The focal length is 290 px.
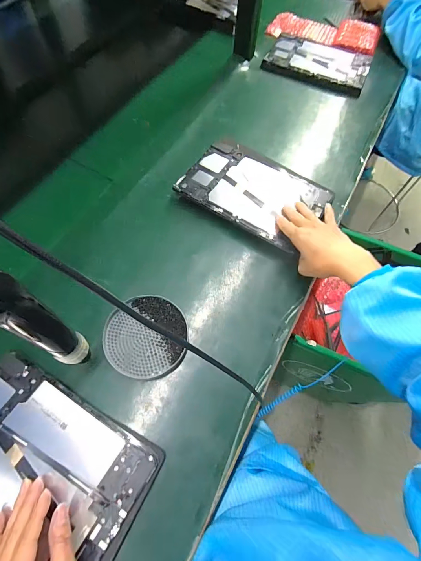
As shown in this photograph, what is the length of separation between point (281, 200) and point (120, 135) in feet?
1.195

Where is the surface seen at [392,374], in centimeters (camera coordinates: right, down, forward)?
(20.6, 10.7, 32.3)

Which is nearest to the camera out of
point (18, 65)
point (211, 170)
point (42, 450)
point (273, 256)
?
point (42, 450)

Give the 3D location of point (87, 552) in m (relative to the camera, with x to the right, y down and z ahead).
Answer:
(-0.127, 0.281, 0.294)

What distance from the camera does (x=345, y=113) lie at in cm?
63.1

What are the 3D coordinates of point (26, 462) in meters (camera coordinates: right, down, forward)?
(-0.209, 0.207, 0.324)

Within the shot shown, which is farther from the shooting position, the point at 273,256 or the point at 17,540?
the point at 273,256

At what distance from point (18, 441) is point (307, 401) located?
91.1 centimetres

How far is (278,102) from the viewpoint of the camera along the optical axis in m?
0.637

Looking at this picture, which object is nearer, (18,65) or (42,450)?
(42,450)

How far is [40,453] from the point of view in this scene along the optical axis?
0.325 metres

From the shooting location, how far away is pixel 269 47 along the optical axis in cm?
70.3

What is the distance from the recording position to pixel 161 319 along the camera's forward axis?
0.403m

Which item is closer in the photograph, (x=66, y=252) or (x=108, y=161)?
(x=66, y=252)

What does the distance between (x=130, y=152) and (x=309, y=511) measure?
641mm

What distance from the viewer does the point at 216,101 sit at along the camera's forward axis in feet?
2.069

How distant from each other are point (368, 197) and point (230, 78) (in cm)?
97.1

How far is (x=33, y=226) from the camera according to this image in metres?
0.489

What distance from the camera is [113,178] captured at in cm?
53.5

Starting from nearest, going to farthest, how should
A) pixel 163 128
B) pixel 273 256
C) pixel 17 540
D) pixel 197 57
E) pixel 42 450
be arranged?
pixel 17 540, pixel 42 450, pixel 273 256, pixel 163 128, pixel 197 57

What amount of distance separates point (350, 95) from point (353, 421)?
0.958 meters

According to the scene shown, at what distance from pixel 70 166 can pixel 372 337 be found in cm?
57.1

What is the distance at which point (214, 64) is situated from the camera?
68.0cm
